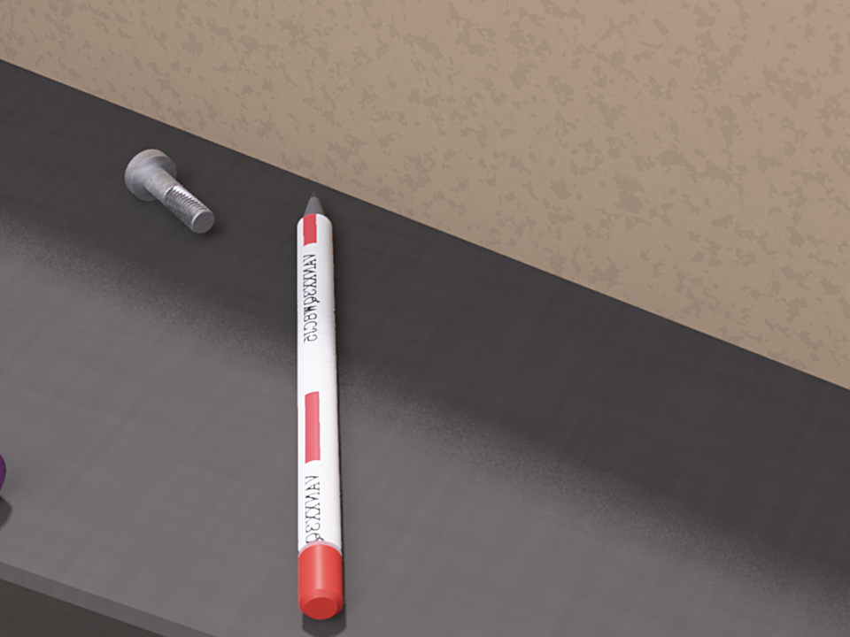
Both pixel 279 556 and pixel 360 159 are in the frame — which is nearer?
pixel 279 556

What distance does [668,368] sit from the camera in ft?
1.186

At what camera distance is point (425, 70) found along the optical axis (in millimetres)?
375

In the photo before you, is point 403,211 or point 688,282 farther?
point 403,211

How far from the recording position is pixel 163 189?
1.308 feet

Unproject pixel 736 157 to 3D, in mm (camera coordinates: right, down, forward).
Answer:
(59, -31, 341)

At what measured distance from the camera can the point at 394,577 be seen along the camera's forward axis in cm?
31.8

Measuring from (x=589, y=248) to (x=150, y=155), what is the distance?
0.102 metres

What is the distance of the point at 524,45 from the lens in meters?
0.356

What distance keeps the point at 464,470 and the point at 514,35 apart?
0.286 feet

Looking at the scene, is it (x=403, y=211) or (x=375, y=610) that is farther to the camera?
(x=403, y=211)

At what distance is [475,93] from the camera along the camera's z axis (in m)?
0.371

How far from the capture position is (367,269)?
1.273 feet

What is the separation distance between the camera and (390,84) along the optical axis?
383 millimetres

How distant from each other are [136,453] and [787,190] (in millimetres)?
133

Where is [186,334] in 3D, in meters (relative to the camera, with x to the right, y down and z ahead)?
(-0.049, 0.003, 0.371)

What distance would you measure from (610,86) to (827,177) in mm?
46
